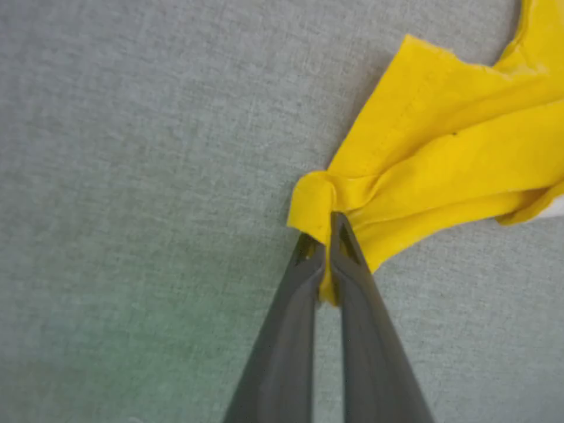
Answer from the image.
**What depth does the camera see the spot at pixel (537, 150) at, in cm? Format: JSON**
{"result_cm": 10.0}

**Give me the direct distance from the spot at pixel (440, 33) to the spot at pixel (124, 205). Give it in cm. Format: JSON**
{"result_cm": 13.3}

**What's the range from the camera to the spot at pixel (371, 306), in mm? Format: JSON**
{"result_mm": 65}

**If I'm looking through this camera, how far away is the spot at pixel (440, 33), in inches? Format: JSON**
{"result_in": 4.2}

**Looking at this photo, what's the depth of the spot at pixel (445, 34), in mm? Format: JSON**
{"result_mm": 107}

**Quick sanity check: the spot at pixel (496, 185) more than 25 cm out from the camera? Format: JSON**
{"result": false}

